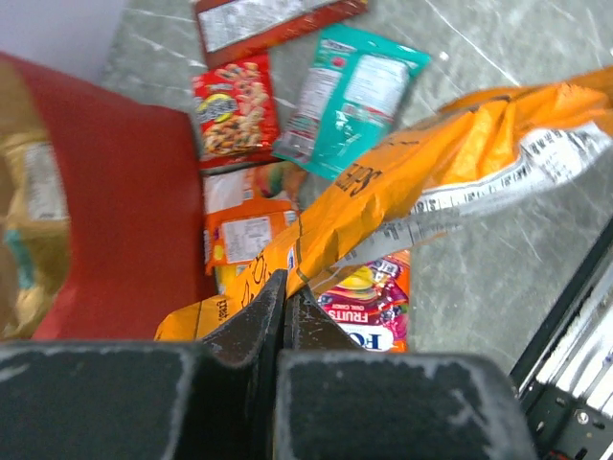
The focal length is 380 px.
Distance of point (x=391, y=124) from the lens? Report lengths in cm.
43.9 centimeters
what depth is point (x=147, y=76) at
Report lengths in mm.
561 millimeters
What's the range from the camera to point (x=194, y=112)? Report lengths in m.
0.533 meters
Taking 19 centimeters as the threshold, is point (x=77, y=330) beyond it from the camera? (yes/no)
Yes
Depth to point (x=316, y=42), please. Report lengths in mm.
468 millimeters
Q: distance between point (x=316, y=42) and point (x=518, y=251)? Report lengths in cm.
34.2 centimeters
